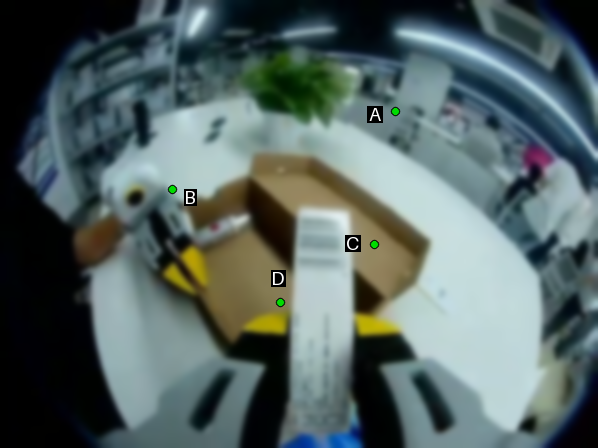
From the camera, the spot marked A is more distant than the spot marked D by 107.8 centimetres.
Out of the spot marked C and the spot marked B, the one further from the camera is the spot marked B.
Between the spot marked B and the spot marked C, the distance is 50.2 centimetres.
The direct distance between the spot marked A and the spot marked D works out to 171.8 centimetres.
